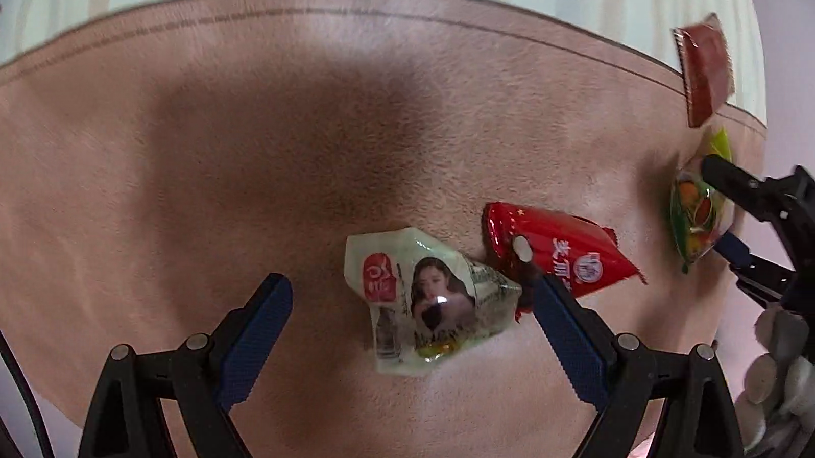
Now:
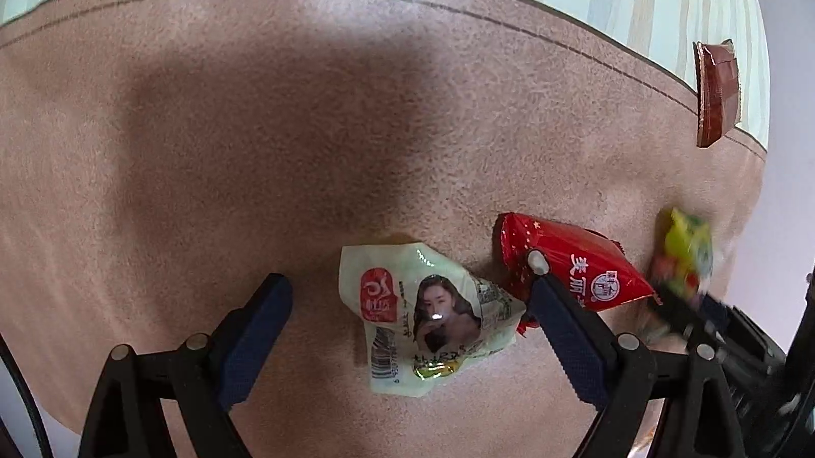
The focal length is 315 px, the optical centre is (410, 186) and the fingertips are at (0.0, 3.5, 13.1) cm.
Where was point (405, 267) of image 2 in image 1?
[402, 250]
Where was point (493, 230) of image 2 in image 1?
[482, 218]
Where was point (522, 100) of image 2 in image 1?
[499, 93]
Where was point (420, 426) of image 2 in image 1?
[428, 408]
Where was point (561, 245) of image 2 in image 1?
[544, 230]
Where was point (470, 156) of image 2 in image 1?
[456, 148]
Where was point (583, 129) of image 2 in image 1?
[564, 116]
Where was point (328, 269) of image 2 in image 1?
[336, 257]
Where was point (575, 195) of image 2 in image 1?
[563, 179]
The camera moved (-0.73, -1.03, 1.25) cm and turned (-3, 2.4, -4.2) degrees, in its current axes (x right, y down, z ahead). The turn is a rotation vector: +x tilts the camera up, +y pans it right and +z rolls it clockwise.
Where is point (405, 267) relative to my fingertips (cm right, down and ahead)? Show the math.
Same point in image 1: (402, 250)
Lens distortion: small
Corrected for the turn = (402, 250) rotated by (3, -2.4, 4.2) degrees = (385, 232)
Disparity in y = 232 - 267 = -35 px
Pixels from centre = 232 - 186 = 46 px
Depth = (focal length * move down - pixels from centre * move ahead) / disparity = (315 * (-1.03) - 46 * 1.25) / (-35) = (-324.45 - 57.5) / (-35) = -381.95 / (-35) = 10.9 cm
Right of the camera = (x - centre x) * depth / focal length = (405 - 410) * 10.9 / 315 = -0.2 cm
Down from the camera = (y - centre y) * depth / focal length = (267 - 186) * 10.9 / 315 = 2.8 cm
Offset = (right, down, depth) - fingertips = (-0.2, 2.8, 10.9) - (0.0, 3.5, 13.1) = (-0.2, -0.7, -2.2) cm
Between the fingers? maybe
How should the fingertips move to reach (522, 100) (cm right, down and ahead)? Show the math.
Same point in image 1: (499, 93)
Lens distortion: small
Corrected for the turn = (499, 93) rotated by (3, -2.4, 4.2) degrees = (493, 82)
Disparity in x = 493 - 522 = -29 px
Pixels from centre = 493 - 410 = 83 px
Depth = (focal length * move right - pixels from centre * move ahead) / disparity = (315 * (-0.73) - 83 * 1.25) / (-29) = (-229.95 - 103.75) / (-29) = -333.7 / (-29) = 11.5 cm
Right of the camera ~ 4.4 cm
Down from the camera ~ -3.4 cm
Offset = (right, down, depth) - fingertips = (4.4, -3.4, 11.5) - (0.0, 3.5, 13.1) = (4.4, -6.9, -1.6) cm
Between the fingers? no
